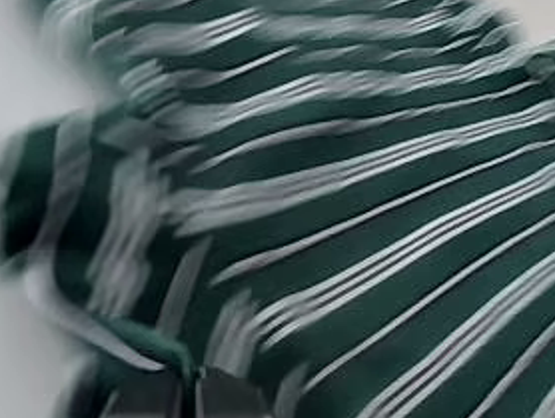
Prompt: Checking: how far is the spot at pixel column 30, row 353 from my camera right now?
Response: Estimated at 13.1cm.

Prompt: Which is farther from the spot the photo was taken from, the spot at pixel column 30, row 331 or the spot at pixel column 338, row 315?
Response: I think the spot at pixel column 338, row 315.

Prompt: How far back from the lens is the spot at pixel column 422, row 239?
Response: Depth: 22.1cm.

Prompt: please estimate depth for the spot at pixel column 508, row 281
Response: It's roughly 23.4cm from the lens.

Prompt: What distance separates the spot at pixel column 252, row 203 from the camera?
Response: Around 18.3cm.

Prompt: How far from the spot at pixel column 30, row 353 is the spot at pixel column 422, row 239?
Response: approx 14.1cm

